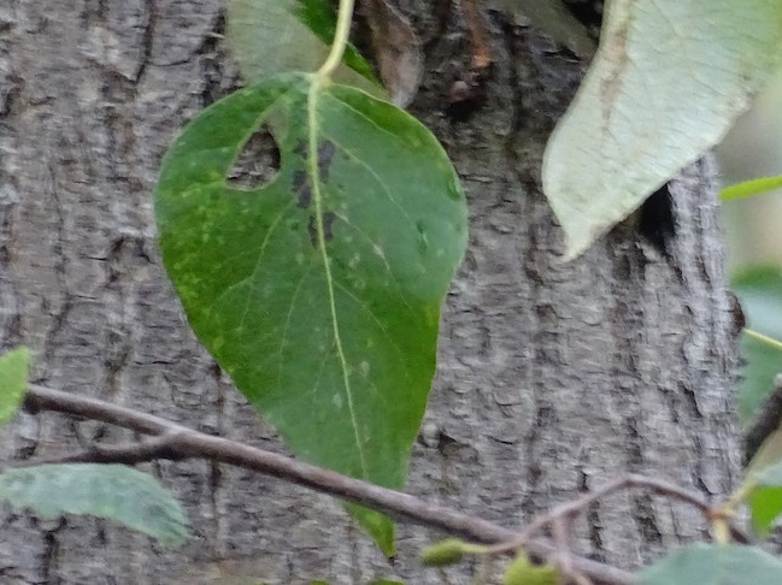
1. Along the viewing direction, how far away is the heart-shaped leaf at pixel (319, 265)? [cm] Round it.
around 45 centimetres
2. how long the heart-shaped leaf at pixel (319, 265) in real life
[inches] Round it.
around 3 inches
